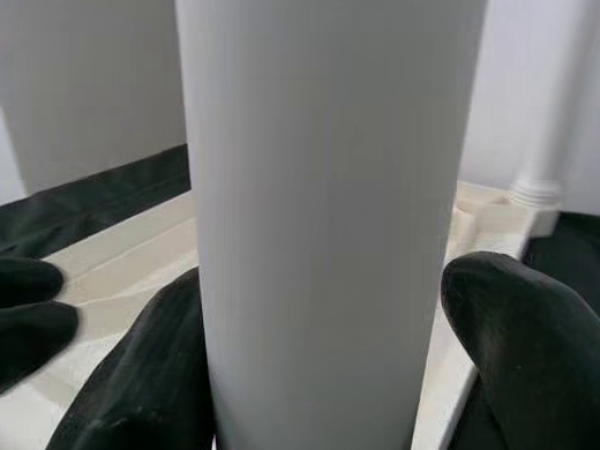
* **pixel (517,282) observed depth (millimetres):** 77
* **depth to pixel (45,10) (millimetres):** 832
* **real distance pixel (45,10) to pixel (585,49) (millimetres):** 846
